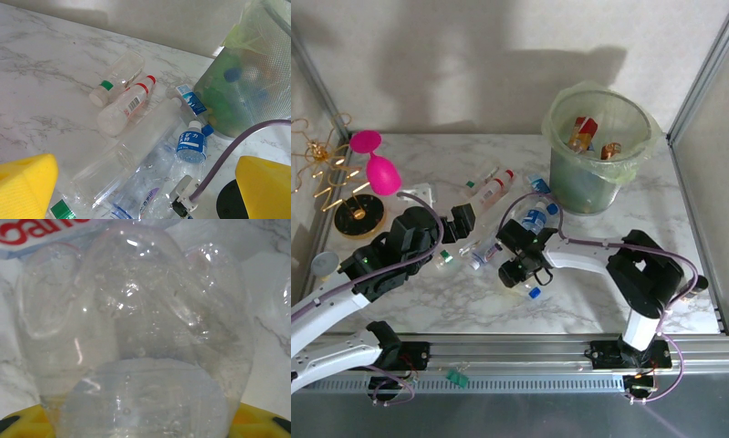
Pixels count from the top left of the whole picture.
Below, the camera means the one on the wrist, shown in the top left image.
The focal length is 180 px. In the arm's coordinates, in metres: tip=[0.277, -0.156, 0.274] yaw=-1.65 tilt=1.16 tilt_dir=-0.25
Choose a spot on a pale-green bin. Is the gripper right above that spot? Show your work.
Pale-green bin: at (245, 77)
Going straight down, the gripper lands at: (90, 206)
Offset right in the image: about 0.248 m
Offset up in the image: about 0.233 m
Image right, in the arm's axes = (cos(yaw), sin(yaw)) = (cos(-1.65), sin(-1.65)) = (-0.079, -0.997)
Image up, in the arm's axes = (-sin(yaw), cos(yaw)) = (0.997, -0.079)
Move = offset right * image right + offset up * image up = 0.248 * (-0.079, -0.997) + 0.233 * (0.997, -0.079) = (0.213, -0.266) m
Goal = tip + move = (0.277, -0.156) + (0.213, -0.266) = (0.490, -0.422) m
Distance to move = sqrt(0.213^2 + (-0.266)^2) = 0.341 m
Lined up (within 0.02 m)? 0.341 >= 0.02, so no
